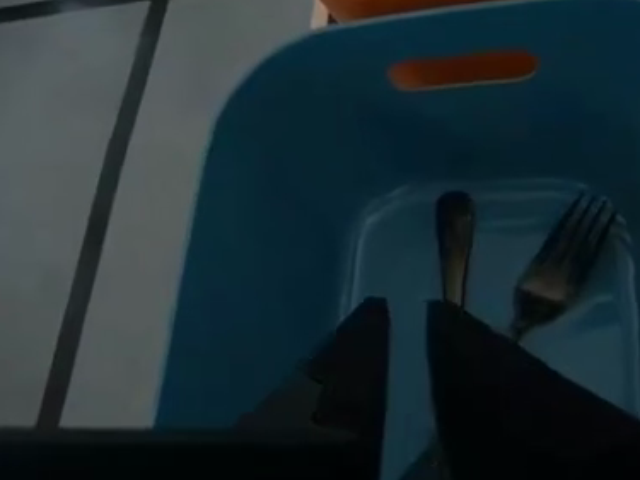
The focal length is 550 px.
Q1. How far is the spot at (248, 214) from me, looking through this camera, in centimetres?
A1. About 23.4 cm from the camera.

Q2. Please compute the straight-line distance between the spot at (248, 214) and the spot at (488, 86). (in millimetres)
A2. It comes to 116 mm.

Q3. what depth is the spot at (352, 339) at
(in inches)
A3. Its depth is about 3.3 in.

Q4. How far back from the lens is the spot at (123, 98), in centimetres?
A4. Roughly 164.1 cm from the viewpoint.

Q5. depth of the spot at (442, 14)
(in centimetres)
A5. I'd estimate 20.1 cm.

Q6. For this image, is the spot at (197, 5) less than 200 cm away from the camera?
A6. yes

